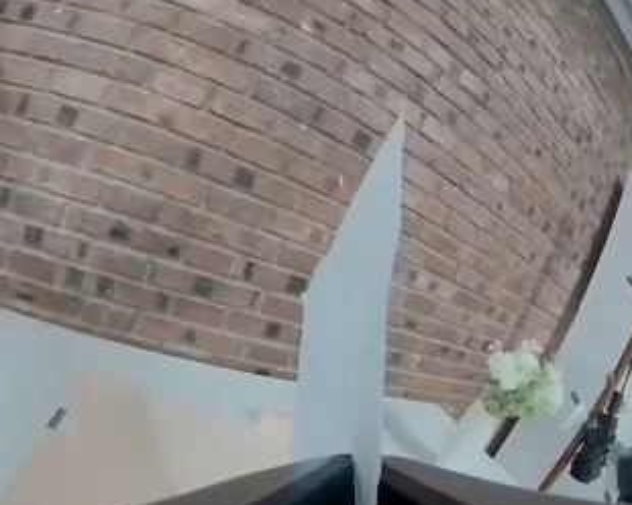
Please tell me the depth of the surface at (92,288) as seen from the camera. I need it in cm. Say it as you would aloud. fifty-six centimetres
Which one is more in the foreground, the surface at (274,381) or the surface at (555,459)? the surface at (274,381)
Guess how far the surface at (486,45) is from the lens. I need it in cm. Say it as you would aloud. seventy-one centimetres
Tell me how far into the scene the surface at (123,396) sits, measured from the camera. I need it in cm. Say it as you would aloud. forty-five centimetres
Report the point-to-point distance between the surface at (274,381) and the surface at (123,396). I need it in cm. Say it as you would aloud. thirty-three centimetres
